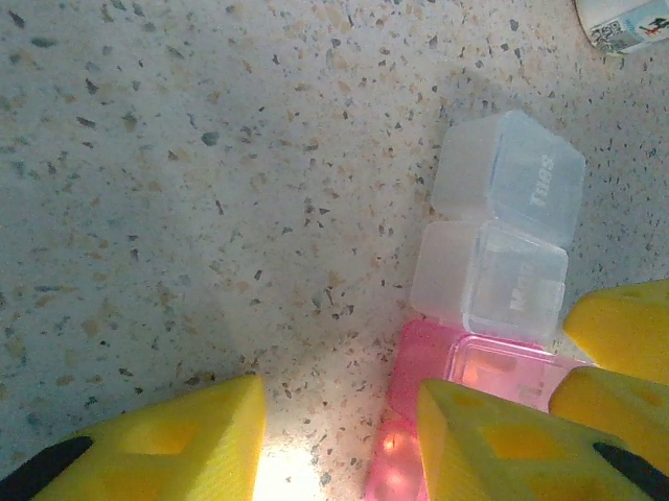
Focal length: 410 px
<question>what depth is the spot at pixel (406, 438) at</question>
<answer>Roughly 10.6 cm from the viewpoint.</answer>
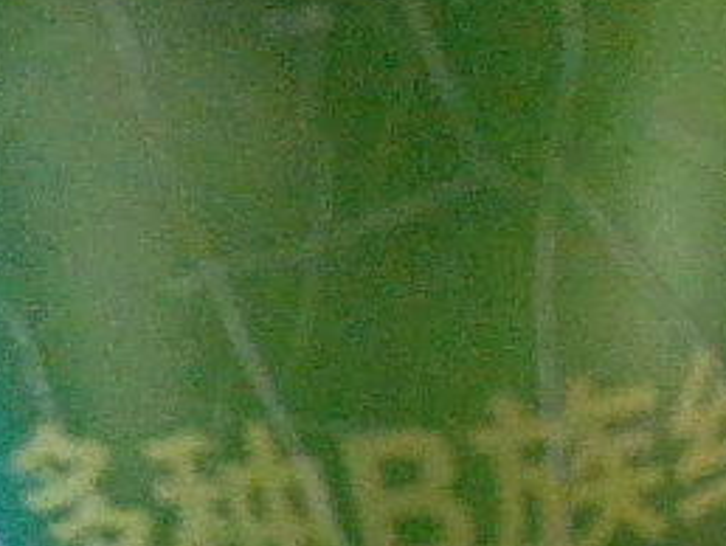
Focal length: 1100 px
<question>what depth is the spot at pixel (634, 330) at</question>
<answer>Roughly 3.9 cm from the viewpoint.</answer>
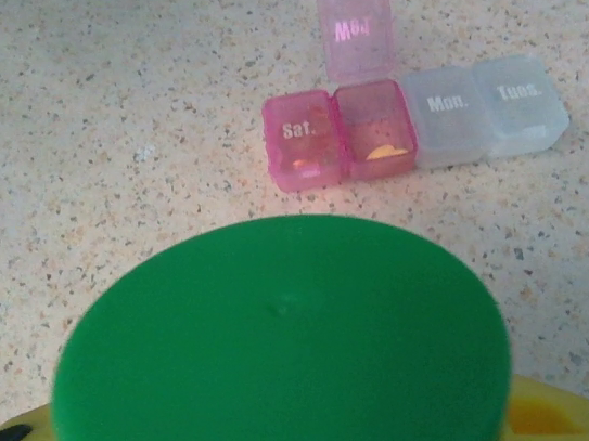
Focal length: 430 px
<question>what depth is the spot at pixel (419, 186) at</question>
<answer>Roughly 17.5 cm from the viewpoint.</answer>
